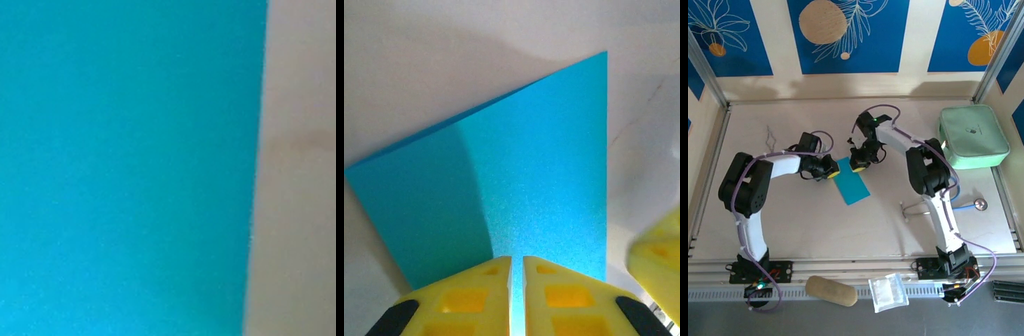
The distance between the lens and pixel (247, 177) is 0.089 m.
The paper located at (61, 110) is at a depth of 0.098 m.
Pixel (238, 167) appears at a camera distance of 0.089 m.
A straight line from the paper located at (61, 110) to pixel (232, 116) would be 0.029 m long.
